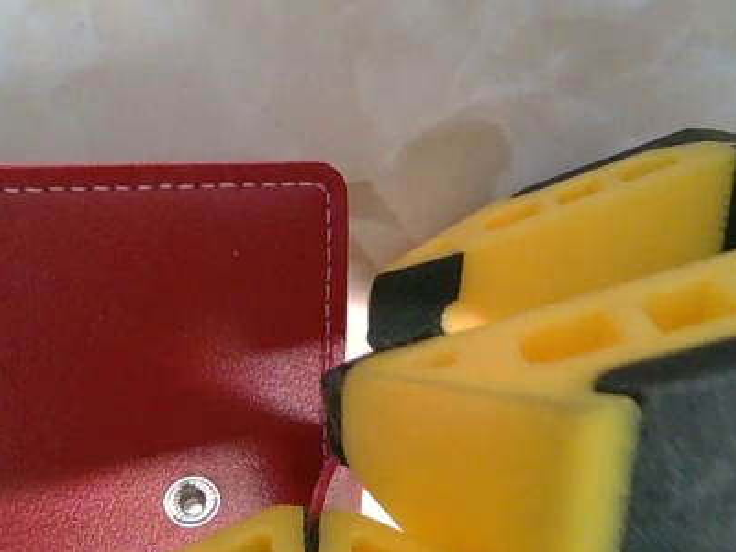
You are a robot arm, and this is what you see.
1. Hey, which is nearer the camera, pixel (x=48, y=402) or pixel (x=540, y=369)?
Pixel (x=540, y=369)
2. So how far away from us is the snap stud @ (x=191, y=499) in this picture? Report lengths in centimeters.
11.3 centimeters
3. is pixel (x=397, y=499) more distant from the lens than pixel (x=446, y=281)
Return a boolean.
False
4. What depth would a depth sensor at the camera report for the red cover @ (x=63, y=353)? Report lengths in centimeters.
10.3 centimeters
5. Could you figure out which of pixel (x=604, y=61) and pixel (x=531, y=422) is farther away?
Pixel (x=604, y=61)
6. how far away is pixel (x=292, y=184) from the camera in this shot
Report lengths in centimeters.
11.6 centimeters
